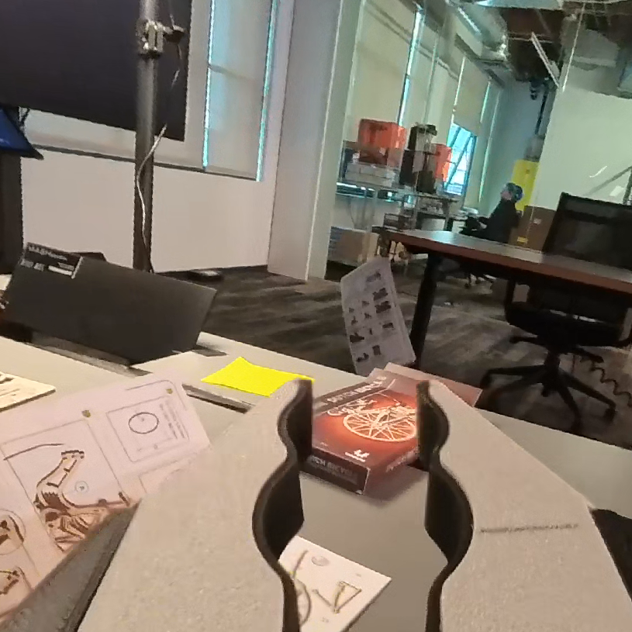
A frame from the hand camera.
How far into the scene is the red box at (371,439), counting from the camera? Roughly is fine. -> About 0.41 metres from the camera.
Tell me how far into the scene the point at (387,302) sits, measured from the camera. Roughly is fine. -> 2.51 metres, roughly.
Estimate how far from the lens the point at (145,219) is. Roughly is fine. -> Somewhere near 0.85 metres.
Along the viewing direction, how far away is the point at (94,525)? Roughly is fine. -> Approximately 0.26 metres.
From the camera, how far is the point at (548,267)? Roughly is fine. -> Approximately 2.15 metres.
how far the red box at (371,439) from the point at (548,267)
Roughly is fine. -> Roughly 1.92 metres in a straight line.
